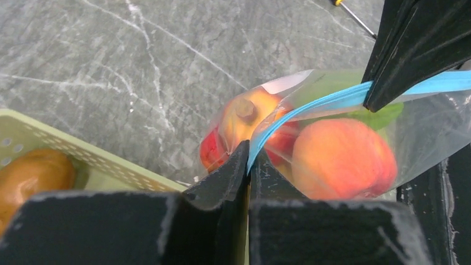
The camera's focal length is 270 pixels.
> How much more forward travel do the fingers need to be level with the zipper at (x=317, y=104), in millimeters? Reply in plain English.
Ignoring sideways offset, the zipper at (x=317, y=104) is ahead of the fingertips along the tool axis by 18mm.
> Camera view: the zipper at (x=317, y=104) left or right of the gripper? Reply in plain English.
In this image, the zipper at (x=317, y=104) sits on the gripper's right.
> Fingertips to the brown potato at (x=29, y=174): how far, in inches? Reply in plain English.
The Euclidean distance from the gripper fingertips to the brown potato at (x=29, y=174) is 9in.
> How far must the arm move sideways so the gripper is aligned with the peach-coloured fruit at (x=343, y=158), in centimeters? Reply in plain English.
Taken left-right from the claw, the peach-coloured fruit at (x=343, y=158) is located 6cm to the right.
